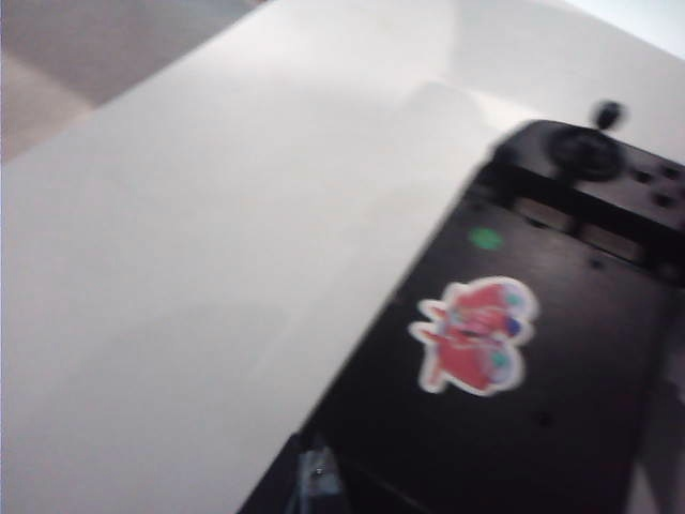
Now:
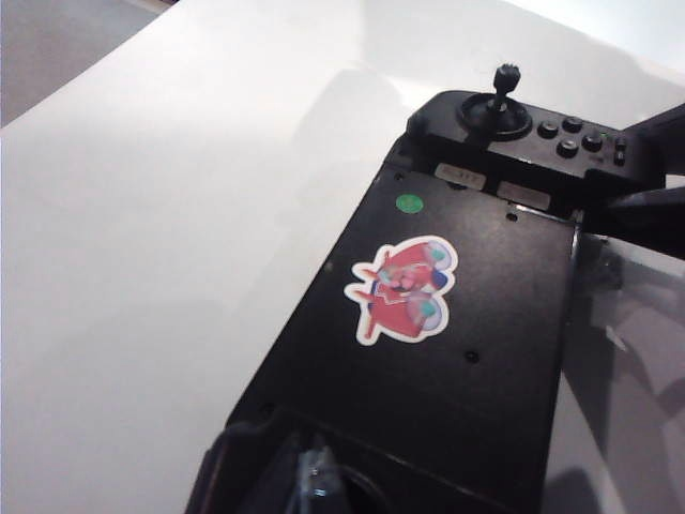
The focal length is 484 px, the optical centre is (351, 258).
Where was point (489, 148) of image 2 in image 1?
[577, 187]
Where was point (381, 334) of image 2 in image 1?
[446, 382]
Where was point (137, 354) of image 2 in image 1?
[197, 360]
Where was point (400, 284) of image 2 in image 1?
[470, 328]
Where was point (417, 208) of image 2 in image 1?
[495, 245]
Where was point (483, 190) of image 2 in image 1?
[566, 231]
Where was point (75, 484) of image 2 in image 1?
[125, 486]
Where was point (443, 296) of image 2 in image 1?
[517, 347]
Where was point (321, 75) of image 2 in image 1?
[405, 85]
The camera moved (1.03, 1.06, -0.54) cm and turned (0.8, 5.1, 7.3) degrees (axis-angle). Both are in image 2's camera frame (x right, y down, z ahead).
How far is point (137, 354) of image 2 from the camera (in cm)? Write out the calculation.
Same point in image 1: (197, 360)
Lens distortion: small
Without the rotation = (197, 360) rotated by (-0.8, -5.1, -7.3) degrees = (163, 393)
Shift in y = 393 - 354 = 39 px
Pixels from centre = 393 - 258 = 135 px
Depth = (focal length × move down - pixels from centre × move ahead) / shift = (484 × 1.06 - 135 × (-0.54)) / 39 = (513.04 - (-72.9)) / 39 = 585.94 / 39 = 15.0 cm
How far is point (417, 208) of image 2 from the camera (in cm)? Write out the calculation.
Same point in image 1: (495, 245)
Lens distortion: small
Without the rotation = (495, 245) rotated by (-0.8, -5.1, -7.3) degrees = (447, 237)
Shift in x = 447 - 417 = 30 px
Pixels from centre = 447 - 351 = 96 px
Depth = (focal length × move right - pixels from centre × move ahead) / shift = (484 × 1.03 - 96 × (-0.54)) / 30 = (498.52 - (-51.84)) / 30 = 550.36 / 30 = 18.3 cm
